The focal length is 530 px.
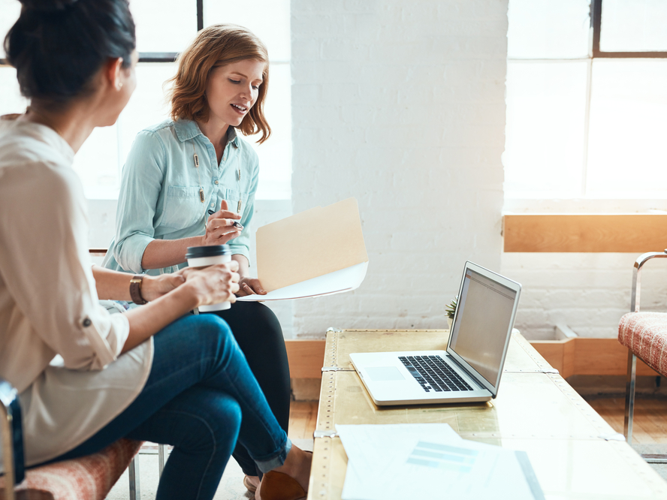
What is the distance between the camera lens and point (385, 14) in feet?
7.21

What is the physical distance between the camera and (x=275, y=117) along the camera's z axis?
255cm

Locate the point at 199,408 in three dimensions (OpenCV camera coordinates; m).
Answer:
(-0.24, 0.28, 0.96)

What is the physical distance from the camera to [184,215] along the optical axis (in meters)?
1.54

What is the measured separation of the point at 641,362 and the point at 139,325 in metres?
2.24

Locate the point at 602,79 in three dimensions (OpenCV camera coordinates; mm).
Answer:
(1241, -790, 2495)

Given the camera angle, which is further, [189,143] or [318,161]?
[318,161]

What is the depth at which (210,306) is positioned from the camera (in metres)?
1.12

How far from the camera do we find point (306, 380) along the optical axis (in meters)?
2.41

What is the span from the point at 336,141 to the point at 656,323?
135 cm

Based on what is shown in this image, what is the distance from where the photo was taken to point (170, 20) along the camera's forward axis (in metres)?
2.49

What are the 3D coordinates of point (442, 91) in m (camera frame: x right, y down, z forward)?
(0.45, -0.66, 2.24)

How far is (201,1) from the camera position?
8.04ft

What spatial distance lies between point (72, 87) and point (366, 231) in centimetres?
160

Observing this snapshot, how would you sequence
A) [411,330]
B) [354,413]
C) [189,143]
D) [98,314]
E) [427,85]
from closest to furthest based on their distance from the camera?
1. [98,314]
2. [354,413]
3. [189,143]
4. [411,330]
5. [427,85]

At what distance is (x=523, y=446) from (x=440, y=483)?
0.24 m

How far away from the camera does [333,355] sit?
1567 millimetres

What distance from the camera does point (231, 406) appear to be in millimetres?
1002

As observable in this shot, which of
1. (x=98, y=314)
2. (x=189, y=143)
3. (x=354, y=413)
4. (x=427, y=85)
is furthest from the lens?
(x=427, y=85)

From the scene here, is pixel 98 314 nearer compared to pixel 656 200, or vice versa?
pixel 98 314

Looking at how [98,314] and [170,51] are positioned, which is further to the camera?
[170,51]

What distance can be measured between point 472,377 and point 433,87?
137cm

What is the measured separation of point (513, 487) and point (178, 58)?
1.41 meters
